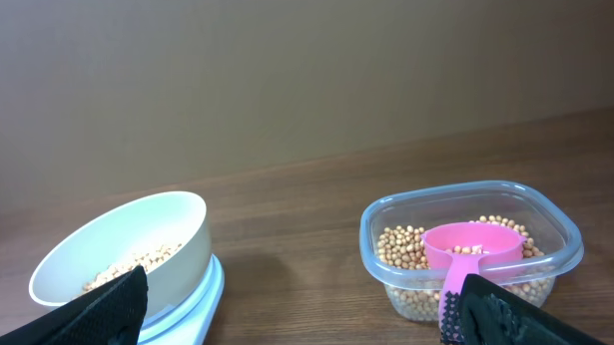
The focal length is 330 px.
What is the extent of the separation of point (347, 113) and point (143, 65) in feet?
1.259

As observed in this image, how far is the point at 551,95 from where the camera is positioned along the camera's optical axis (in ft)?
1.803

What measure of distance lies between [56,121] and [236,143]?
14.74 inches

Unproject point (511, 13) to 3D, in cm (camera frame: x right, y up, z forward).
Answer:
(31.9, 24.8, 49.9)

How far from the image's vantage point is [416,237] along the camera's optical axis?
0.319 m

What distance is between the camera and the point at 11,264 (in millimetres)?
544

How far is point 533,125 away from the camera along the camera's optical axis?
1.818 ft

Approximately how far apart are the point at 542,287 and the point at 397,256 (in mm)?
112

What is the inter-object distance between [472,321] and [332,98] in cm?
52.4

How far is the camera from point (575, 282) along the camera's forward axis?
0.918 ft

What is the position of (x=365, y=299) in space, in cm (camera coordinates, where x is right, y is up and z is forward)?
(5.7, -12.4, 31.6)

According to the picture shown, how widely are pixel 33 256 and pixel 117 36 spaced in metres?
0.409

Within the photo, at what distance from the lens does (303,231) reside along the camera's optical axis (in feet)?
1.434

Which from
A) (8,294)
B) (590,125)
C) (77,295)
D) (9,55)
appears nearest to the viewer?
(77,295)

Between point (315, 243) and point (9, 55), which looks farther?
point (9, 55)

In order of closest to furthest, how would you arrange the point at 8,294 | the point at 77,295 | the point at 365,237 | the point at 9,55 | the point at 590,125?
1. the point at 365,237
2. the point at 77,295
3. the point at 8,294
4. the point at 590,125
5. the point at 9,55

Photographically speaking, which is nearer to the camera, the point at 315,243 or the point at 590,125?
the point at 315,243

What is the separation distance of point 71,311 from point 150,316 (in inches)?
9.97

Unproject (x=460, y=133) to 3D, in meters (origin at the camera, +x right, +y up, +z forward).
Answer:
(0.281, 0.072, 0.591)

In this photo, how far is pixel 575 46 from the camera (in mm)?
513

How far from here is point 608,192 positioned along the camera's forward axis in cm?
36.8

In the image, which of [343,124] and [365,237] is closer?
[365,237]

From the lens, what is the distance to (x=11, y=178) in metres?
0.725
